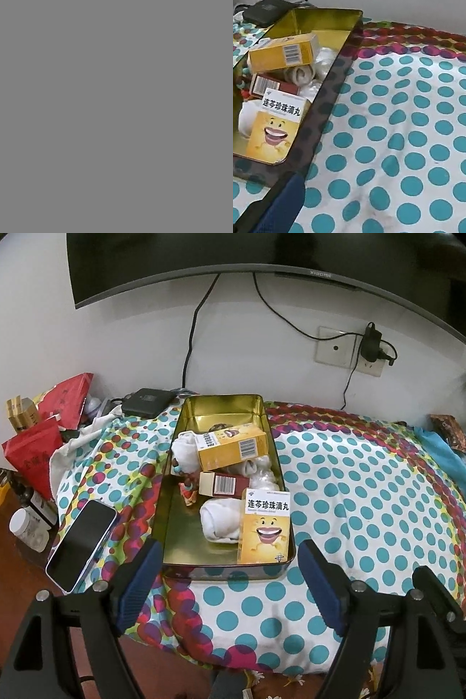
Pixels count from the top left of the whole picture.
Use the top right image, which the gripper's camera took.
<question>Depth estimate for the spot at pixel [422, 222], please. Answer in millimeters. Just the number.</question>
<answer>234</answer>
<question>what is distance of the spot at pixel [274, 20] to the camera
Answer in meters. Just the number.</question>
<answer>0.545</answer>
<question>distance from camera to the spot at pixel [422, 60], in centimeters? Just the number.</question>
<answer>41.2</answer>
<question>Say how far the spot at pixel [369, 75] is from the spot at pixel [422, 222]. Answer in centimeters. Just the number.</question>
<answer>23.8</answer>
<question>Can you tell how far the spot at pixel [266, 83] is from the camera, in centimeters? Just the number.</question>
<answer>31.5</answer>
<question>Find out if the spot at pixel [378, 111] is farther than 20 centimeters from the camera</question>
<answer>Yes</answer>
